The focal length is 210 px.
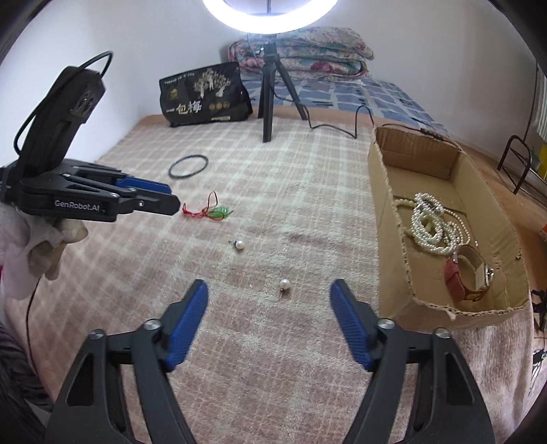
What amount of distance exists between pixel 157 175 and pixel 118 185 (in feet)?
0.570

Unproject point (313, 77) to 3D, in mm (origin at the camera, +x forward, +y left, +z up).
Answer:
(864, -227, 772)

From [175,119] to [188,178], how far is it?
294 mm

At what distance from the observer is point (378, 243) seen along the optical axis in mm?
193

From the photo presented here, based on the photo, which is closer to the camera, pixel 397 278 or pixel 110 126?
pixel 397 278

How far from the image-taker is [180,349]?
0.067 meters

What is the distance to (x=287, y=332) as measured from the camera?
149 millimetres

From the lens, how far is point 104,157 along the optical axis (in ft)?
1.395

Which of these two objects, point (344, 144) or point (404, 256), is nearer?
point (404, 256)

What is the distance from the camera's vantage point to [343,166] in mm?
290

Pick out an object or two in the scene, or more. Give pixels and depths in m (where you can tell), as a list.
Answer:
- red cord (214, 212)
- cable (343, 129)
- cardboard box (390, 219): 0.151 m
- black gift bag (205, 94): 0.410 m
- dark bangle (189, 166)
- ring-light tripod (268, 99)

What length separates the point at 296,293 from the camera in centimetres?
17.1

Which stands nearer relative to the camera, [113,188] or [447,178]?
[113,188]

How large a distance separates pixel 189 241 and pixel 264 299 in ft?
0.343

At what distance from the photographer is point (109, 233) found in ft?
0.782

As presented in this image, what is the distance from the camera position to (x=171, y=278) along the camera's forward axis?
0.614ft

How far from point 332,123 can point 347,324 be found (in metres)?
0.429

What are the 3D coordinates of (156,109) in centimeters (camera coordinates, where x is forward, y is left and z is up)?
(60.3, 41.7, 43.2)
